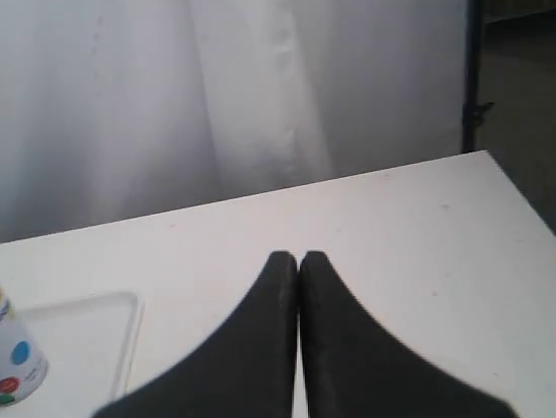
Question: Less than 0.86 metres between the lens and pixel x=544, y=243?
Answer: yes

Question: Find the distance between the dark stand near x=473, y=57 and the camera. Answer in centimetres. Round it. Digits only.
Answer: 82

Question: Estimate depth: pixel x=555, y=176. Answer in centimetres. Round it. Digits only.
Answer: 189

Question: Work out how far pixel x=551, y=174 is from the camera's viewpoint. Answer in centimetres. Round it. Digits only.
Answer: 190

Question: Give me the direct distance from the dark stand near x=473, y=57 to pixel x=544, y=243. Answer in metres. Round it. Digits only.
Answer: 0.38

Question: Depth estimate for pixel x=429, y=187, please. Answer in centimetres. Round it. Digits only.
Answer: 69

